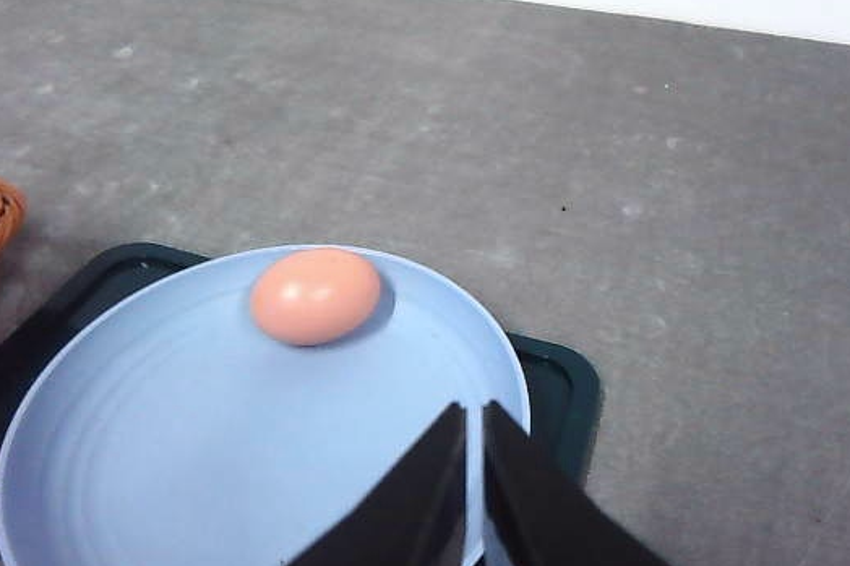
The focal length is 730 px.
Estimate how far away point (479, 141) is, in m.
0.492
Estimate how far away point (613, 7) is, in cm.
64.5
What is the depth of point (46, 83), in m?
0.536
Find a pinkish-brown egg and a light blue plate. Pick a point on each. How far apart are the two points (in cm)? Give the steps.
Pinkish-brown egg: at (321, 291), depth ≈ 32.2 cm
Light blue plate: at (185, 448), depth ≈ 30.2 cm
Difference in the image plane ≈ 8.2 cm
Depth difference = 32.2 − 30.2 = 2.0 cm
Distance = √(difference in the image plane² + depth difference²) = √(8.2² + 2.0²) = 8.4 cm
